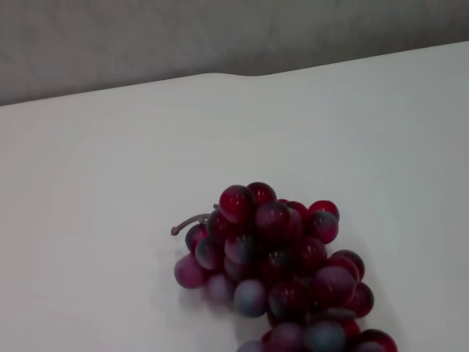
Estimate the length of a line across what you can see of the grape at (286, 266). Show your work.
Physical span ≈ 10.6 cm
Endpoints: (174, 266), (364, 266)
Span in pixels = 364 - 174 = 190 px
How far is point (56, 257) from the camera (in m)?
0.30
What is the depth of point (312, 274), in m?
0.23
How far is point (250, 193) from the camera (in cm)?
23.7
